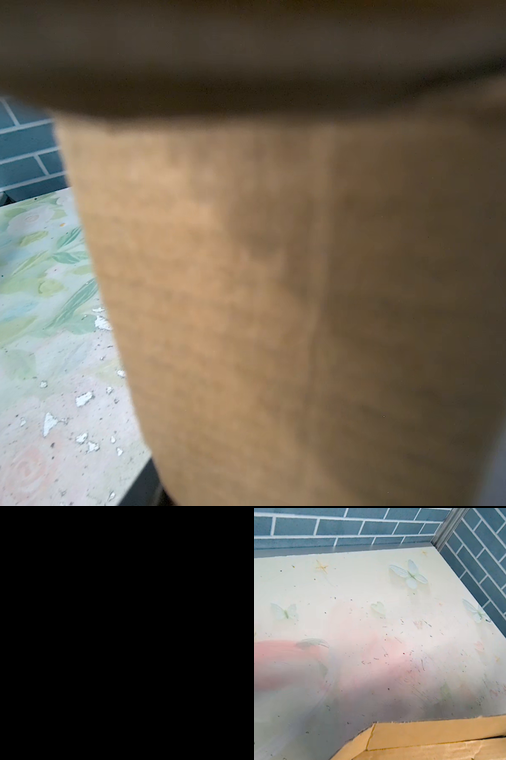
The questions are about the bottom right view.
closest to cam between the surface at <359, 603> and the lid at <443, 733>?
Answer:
The lid at <443, 733>.
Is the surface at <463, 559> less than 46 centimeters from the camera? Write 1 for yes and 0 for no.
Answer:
0
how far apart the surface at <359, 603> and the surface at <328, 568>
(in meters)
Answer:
~0.093 meters.
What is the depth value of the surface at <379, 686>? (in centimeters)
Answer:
~42.7 centimeters.
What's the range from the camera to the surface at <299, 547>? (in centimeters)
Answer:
~56.4 centimeters.
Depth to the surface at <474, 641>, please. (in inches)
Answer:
~25.8 inches.
